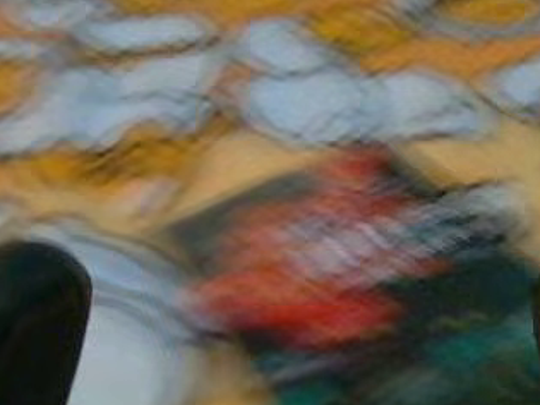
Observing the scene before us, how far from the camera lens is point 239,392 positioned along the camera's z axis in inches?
10.69

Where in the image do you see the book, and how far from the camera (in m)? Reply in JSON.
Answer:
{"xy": [388, 361], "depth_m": 0.274}

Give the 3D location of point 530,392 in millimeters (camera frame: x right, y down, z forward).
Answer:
(94, 69, 255)

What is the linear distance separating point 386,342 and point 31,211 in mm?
214

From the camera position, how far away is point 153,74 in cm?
57.0

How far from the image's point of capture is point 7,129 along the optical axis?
48.1 cm

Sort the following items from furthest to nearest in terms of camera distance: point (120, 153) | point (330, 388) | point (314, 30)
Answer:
point (314, 30) > point (120, 153) > point (330, 388)

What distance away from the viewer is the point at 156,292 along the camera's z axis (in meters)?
0.311

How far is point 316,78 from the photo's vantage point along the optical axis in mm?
567

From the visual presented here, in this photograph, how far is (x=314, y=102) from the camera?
0.530m

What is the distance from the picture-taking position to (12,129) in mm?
481

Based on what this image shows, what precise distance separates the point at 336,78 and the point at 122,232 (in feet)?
0.892

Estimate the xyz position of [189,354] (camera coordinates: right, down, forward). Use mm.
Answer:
(-33, 62, 285)

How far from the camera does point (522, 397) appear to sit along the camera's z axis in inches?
10.00

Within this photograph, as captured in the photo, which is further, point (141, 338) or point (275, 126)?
point (275, 126)

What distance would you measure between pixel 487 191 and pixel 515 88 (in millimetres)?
164

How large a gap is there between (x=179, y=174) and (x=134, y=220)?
0.069m

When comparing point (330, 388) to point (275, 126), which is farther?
point (275, 126)
